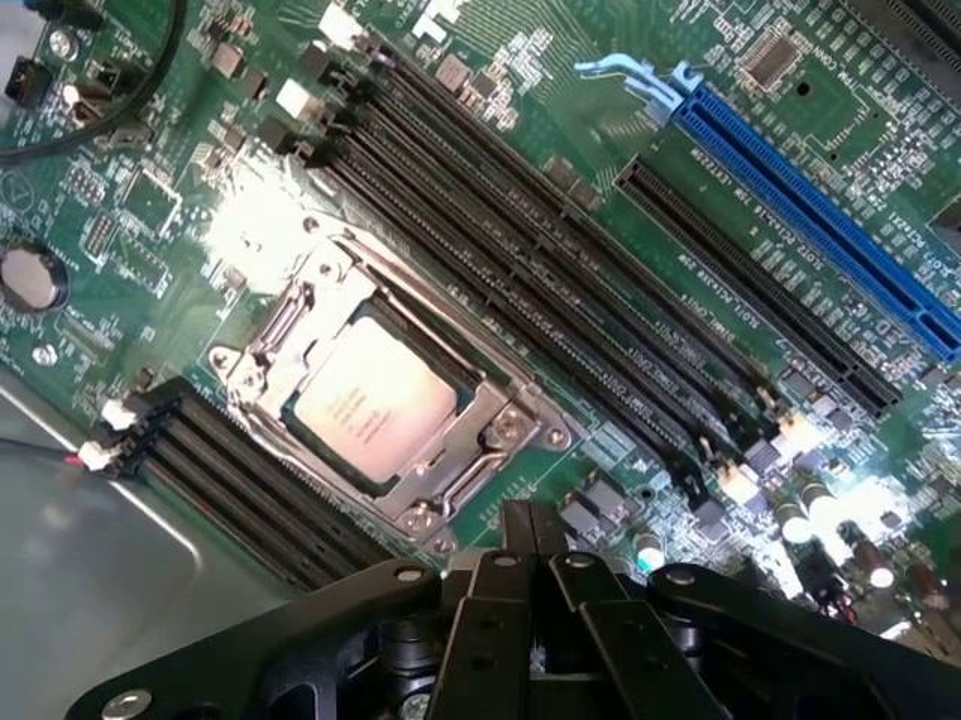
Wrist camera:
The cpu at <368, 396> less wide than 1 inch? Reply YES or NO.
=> NO
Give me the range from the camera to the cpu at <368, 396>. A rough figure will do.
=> 7 inches
